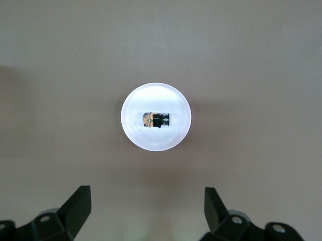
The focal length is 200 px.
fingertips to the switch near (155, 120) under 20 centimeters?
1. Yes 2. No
2
